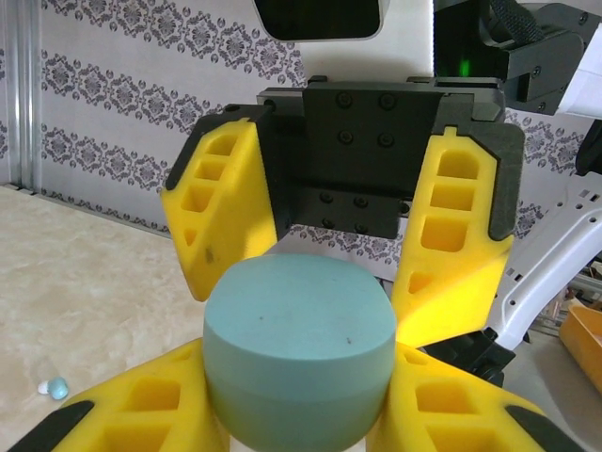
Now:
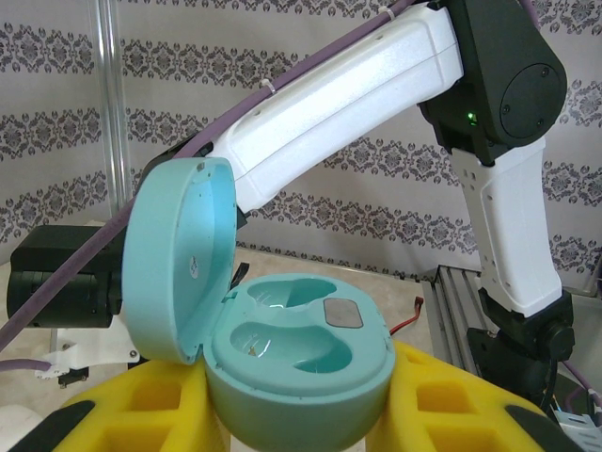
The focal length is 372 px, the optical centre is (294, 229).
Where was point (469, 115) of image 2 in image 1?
hidden
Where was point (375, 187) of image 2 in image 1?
hidden
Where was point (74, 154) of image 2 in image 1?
out of view
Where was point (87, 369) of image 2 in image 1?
out of view
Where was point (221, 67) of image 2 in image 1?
[169, 26]
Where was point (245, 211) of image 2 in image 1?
hidden
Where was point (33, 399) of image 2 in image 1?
out of view
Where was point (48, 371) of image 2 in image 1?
out of view
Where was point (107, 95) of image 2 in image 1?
[16, 28]
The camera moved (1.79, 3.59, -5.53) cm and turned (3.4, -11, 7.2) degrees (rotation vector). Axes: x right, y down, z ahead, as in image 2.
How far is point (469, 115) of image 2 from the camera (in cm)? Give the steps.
Match in image 1: hidden, so can't triangulate
Depth by eye ≈ 27.6 cm
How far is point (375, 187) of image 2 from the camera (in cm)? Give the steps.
Match in image 1: hidden, so can't triangulate
Depth by eye ≈ 73.3 cm
